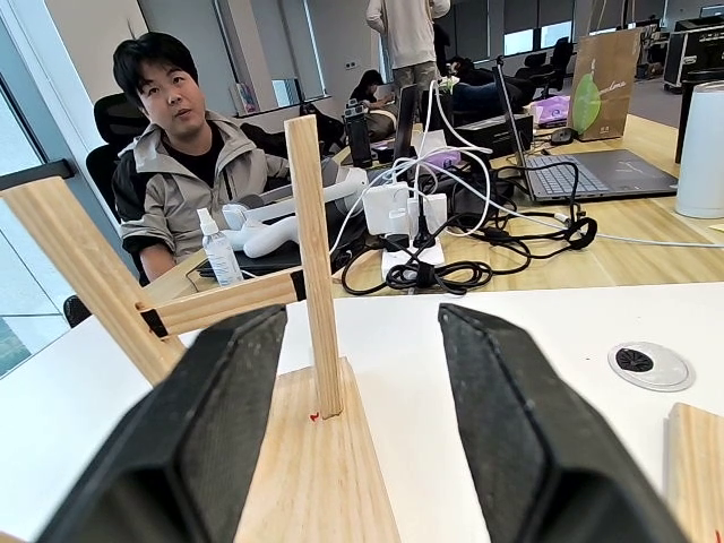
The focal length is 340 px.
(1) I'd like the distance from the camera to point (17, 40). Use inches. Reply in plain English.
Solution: Looking through the camera, point (17, 40) is about 44.5 in away.
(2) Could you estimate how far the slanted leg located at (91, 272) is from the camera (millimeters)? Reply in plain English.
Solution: Along the camera's viewing axis, the slanted leg located at (91, 272) is 212 mm out.
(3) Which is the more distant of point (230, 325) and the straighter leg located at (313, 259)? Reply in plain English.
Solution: Measured from the camera, the farther of point (230, 325) and the straighter leg located at (313, 259) is the straighter leg located at (313, 259).
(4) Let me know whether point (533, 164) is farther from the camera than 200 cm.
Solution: no
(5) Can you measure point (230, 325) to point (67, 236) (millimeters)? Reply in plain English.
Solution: The segment joining point (230, 325) and point (67, 236) has a length of 196 mm.
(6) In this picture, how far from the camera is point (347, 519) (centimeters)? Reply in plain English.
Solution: The distance from the camera to point (347, 519) is 20.0 cm.
